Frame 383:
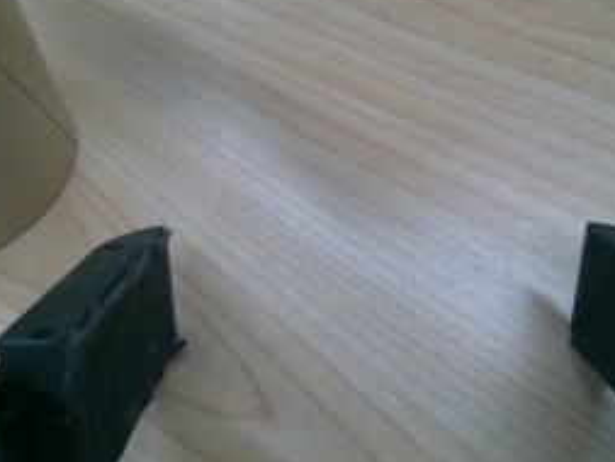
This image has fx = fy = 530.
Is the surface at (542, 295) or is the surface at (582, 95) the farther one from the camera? surface at (582, 95)
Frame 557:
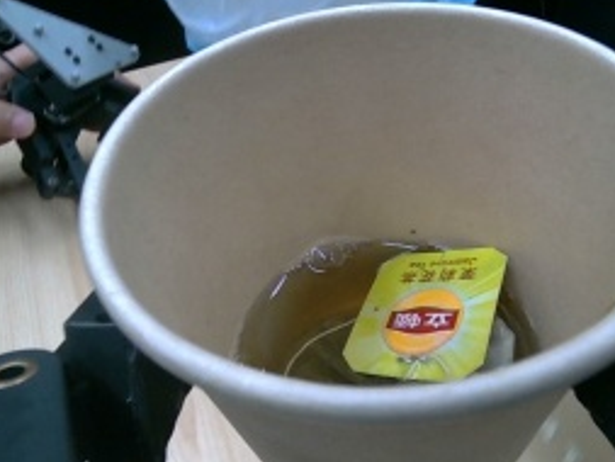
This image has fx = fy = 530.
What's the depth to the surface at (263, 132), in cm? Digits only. 10.0
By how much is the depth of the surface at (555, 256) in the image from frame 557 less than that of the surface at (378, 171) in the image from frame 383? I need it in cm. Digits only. 2.6
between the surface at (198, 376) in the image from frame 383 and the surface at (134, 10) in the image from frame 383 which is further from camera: surface at (134, 10) in the image from frame 383
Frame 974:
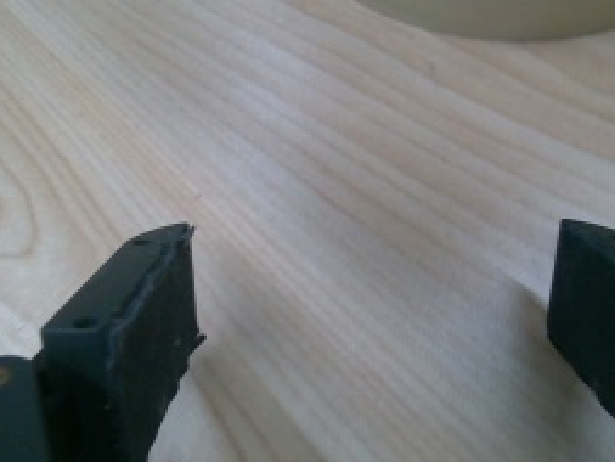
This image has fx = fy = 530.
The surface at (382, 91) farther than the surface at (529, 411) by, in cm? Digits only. 4.0
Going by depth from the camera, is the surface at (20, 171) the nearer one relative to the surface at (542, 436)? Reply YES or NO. NO.
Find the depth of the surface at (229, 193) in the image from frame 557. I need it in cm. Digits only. 10.0
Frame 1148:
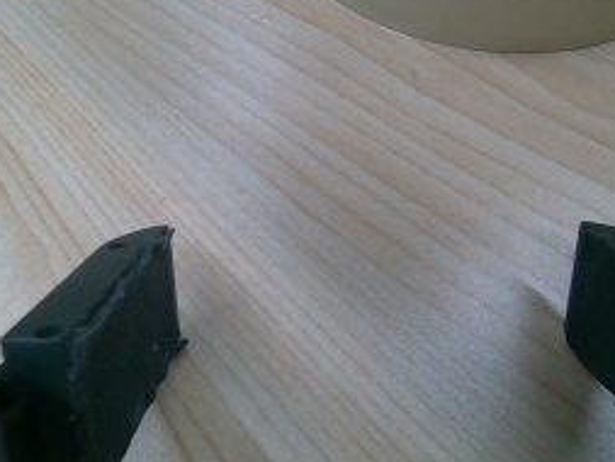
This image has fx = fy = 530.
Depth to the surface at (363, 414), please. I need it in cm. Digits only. 9.6
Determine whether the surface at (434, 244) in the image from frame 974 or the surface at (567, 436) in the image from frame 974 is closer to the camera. surface at (567, 436) in the image from frame 974
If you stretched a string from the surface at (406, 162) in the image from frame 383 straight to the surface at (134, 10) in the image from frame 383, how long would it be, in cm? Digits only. 9.0
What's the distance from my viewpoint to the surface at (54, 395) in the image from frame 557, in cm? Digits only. 6.2
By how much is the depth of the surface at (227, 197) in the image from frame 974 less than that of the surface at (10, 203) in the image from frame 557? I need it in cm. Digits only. 30.8
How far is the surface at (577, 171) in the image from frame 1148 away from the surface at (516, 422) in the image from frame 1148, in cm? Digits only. 5.9
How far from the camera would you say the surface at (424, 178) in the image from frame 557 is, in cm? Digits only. 11.9
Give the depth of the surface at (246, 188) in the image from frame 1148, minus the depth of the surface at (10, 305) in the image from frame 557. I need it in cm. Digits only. -23.3
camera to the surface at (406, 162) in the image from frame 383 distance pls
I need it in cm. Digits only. 12.1
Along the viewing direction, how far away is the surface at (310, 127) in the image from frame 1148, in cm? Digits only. 12.8
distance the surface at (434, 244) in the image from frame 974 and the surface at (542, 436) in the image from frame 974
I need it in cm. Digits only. 4.3
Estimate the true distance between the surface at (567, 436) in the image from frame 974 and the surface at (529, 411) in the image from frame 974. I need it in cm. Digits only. 0.8
